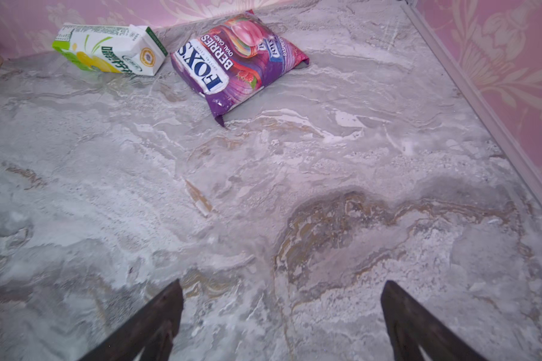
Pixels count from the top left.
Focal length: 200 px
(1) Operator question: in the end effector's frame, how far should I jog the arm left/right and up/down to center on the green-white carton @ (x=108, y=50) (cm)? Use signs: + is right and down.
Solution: [-22.8, -10.9]
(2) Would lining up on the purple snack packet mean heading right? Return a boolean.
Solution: False
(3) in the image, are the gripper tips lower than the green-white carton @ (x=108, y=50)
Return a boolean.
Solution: True
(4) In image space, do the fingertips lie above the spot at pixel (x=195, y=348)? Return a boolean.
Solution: True
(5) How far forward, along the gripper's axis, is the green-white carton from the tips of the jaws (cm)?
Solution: 24.5
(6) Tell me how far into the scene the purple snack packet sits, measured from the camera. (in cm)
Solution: 25.2
